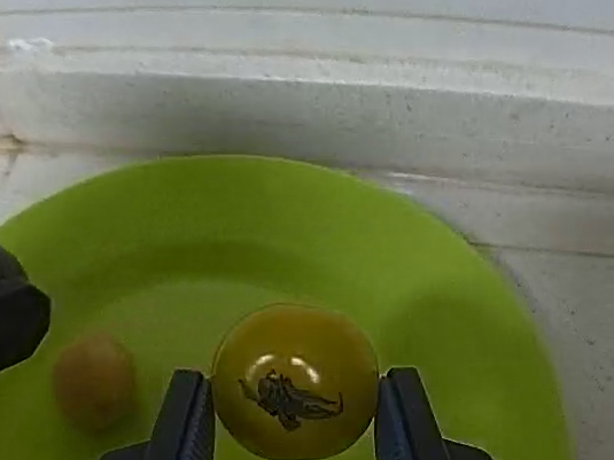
<question>If the robot was trying to centre the lime-green plate at x=165, y=251, did its aim overshoot to the right?</question>
<answer>yes</answer>
<question>Would lifting the lime-green plate at x=165, y=251 straight up in the picture leave it on the right side of the image?</question>
<answer>no</answer>
